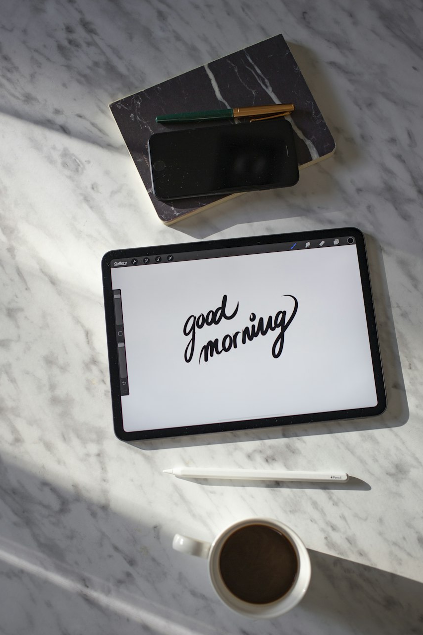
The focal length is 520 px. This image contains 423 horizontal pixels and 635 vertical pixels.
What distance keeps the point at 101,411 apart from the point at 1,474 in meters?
0.16

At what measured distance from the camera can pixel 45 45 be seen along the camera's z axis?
77 cm

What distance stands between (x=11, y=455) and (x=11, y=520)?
0.08 m

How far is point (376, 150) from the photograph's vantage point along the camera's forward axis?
0.75 meters

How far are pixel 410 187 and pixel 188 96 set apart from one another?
343 millimetres

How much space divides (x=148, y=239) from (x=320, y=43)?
39 cm

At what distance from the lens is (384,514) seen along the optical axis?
679mm

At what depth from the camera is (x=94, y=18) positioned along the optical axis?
0.77m

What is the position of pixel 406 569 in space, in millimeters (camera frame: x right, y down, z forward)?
(258, 332, 668)

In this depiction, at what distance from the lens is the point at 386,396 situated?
0.70 meters

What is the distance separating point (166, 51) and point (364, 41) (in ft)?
0.96

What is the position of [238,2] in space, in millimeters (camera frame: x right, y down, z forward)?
(40, -464, 769)

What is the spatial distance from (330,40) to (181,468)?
2.13ft

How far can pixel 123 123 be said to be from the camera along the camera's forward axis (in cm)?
74

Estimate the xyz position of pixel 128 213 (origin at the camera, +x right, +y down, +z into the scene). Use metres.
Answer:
(-0.12, -0.15, 0.74)

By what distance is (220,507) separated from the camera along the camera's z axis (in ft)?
2.25

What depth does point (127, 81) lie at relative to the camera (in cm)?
76

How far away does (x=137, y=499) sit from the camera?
69cm
